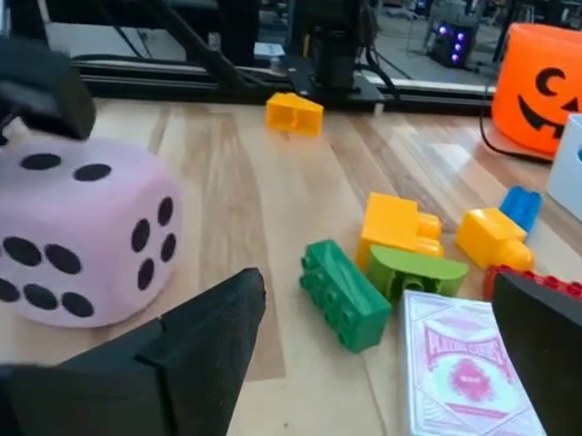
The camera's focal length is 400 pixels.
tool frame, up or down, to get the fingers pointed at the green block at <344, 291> It's down in the gripper's frame.
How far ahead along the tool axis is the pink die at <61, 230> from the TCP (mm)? Something like 64mm.
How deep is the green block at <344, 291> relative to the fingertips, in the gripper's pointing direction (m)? 0.10m.
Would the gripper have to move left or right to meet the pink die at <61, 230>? Left, no doubt.
